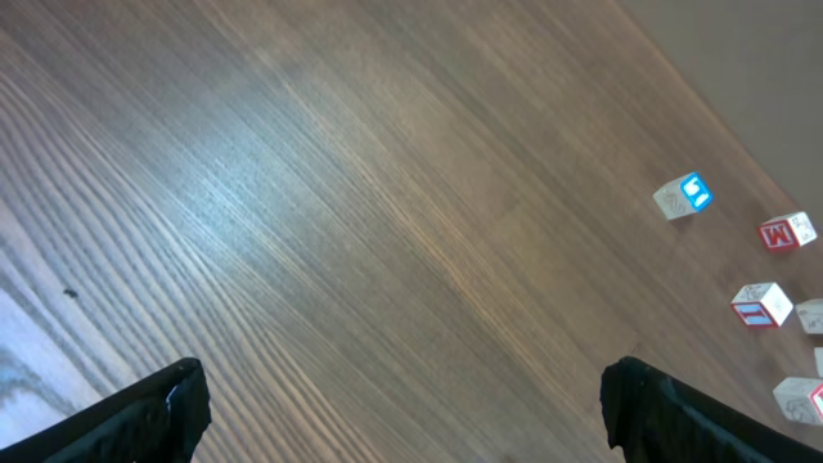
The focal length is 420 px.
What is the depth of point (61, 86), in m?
0.28
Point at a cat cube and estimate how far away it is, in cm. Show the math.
Location: (799, 392)
Endpoints: (797, 378), (797, 421)
Size in the image = 421 − 378 = 43 px
Real size ≈ 3.8 cm
Depth = focal length × real size / size in the image = 420 × 3.8 / 43 = 37.1 cm
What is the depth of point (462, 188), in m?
0.35
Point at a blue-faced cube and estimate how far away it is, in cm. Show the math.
Location: (684, 197)
Endpoints: (675, 180), (691, 213)
Size in the image = √((691 − 675)² + (213 − 180)²) = 37 px
Real size ≈ 3.4 cm
Depth = focal length × real size / size in the image = 420 × 3.4 / 37 = 38.6 cm
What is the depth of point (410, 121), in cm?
35.2
